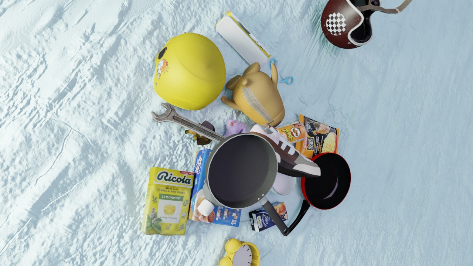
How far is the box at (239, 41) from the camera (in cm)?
114.2
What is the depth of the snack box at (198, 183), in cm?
100.3
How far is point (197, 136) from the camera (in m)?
0.97
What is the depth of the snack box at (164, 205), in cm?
92.8
